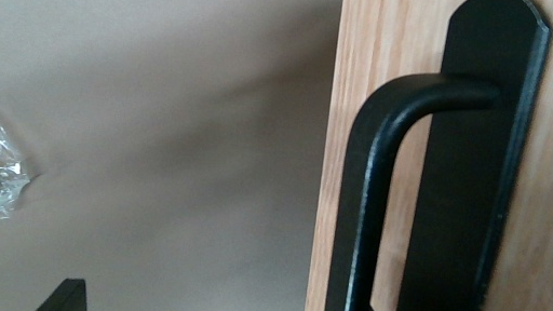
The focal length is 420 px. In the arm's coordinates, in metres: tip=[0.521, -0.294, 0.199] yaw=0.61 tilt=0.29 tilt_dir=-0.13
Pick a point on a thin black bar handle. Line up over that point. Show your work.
Thin black bar handle: at (408, 98)
Where the gripper would land: (168, 117)
Gap right in the image ≈ 0.044 m
Gap up in the image ≈ 0.078 m
Image right, in the arm's axes = (cos(yaw), sin(yaw)) = (cos(0.61), sin(0.61)) = (0.820, 0.573)
Image up, in the arm's axes = (-sin(yaw), cos(yaw)) = (-0.573, 0.820)
Move = gap right · image right + gap up · image up = 0.044 · (0.820, 0.573) + 0.078 · (-0.573, 0.820) = (-0.009, 0.089) m
Goal = tip + move = (0.521, -0.294) + (-0.009, 0.089) = (0.512, -0.205) m
Distance to move = √((-0.009)² + 0.089²) = 0.089 m
Lined up before the move (within 0.02 m)? 0.089 ≥ 0.02, so no
